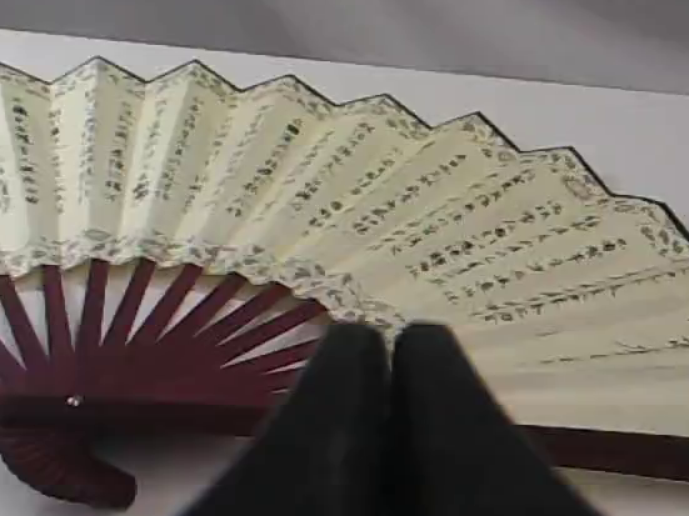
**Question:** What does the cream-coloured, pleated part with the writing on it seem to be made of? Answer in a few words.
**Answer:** Paper or thin fabric

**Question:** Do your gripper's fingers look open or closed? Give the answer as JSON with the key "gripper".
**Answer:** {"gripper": "closed"}

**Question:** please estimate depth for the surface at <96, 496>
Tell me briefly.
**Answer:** The surface at <96, 496> sits about 14.5 inches away.

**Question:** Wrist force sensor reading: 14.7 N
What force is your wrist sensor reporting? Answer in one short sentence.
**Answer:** My wrist force sensor reads 14.7 N.

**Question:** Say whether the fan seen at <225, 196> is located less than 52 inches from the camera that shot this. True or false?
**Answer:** true

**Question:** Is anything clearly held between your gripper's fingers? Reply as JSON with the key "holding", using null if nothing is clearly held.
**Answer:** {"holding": null}

